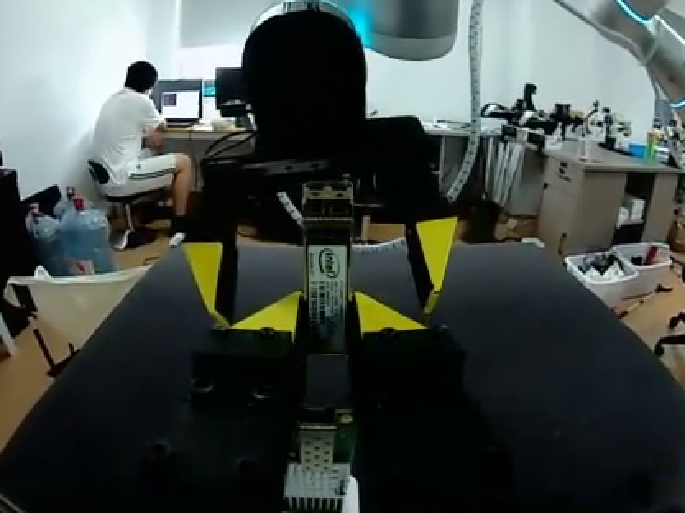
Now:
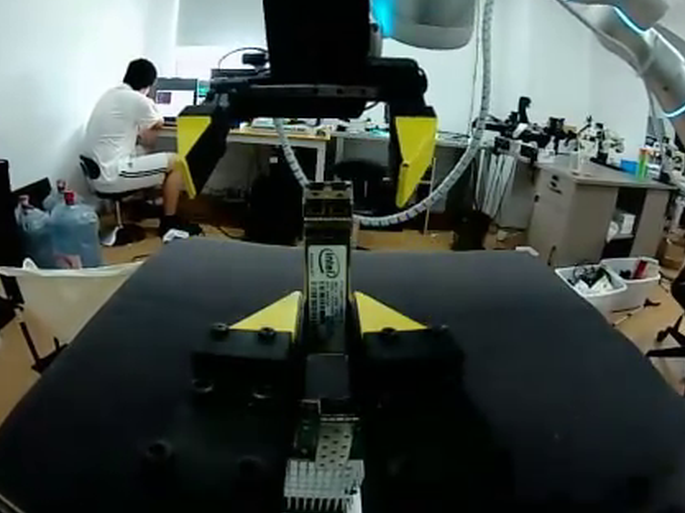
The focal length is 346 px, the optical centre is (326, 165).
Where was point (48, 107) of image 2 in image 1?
[54, 115]
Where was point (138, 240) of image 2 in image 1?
[150, 242]
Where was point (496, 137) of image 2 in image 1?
[503, 125]
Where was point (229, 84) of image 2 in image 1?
moved
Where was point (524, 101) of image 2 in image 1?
[530, 87]
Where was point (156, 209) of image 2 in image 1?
[167, 210]
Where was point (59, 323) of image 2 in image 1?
[72, 328]
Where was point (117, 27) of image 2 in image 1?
[118, 32]
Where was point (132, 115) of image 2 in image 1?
[136, 118]
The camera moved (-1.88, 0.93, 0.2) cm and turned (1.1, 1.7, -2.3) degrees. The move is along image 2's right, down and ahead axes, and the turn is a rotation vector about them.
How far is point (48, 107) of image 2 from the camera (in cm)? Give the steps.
In image 1: (54, 115)
Lens distortion: too large to triangulate
Depth by eye ≈ 175.2 cm
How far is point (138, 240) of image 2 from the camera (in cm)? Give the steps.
In image 1: (150, 242)
Lens distortion: too large to triangulate
Depth by eye ≈ 213.0 cm
